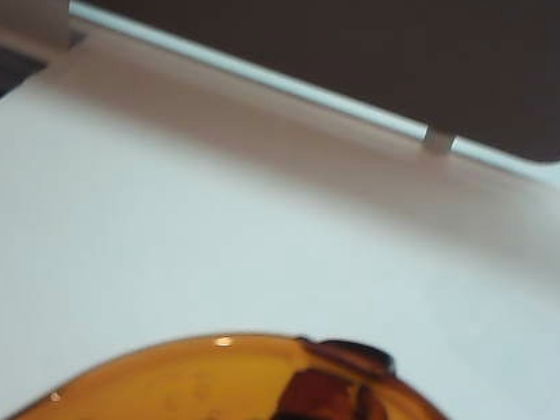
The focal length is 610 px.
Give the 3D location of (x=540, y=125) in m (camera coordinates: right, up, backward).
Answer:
(0.189, 0.062, -0.438)

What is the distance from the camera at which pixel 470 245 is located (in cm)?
42.8

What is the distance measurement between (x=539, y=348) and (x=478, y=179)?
0.503 ft

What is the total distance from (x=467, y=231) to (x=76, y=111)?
30.9 cm

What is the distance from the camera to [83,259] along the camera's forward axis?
38.3 centimetres

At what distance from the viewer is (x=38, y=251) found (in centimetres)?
38.5

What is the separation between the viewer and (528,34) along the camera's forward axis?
1.303 feet

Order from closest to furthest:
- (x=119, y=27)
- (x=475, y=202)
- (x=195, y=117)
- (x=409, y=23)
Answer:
1. (x=409, y=23)
2. (x=475, y=202)
3. (x=195, y=117)
4. (x=119, y=27)

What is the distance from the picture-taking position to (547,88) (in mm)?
417

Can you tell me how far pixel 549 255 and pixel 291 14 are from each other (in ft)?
0.849

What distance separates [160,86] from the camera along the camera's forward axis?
0.520 meters

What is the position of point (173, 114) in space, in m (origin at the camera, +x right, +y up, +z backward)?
(-0.084, 0.076, -0.496)

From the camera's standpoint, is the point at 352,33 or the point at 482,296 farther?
the point at 352,33

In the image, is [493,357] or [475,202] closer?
[493,357]

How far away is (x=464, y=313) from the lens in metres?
0.386

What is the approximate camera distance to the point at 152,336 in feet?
1.150

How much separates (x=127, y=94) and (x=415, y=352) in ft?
1.010

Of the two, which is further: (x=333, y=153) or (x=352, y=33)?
(x=333, y=153)

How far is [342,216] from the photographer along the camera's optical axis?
0.435 metres

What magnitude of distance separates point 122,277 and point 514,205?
0.292 metres

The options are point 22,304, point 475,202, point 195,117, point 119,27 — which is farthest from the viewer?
point 119,27

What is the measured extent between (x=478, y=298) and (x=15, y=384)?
0.900 feet

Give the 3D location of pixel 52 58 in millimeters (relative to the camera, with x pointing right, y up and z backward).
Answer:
(-191, 127, -530)
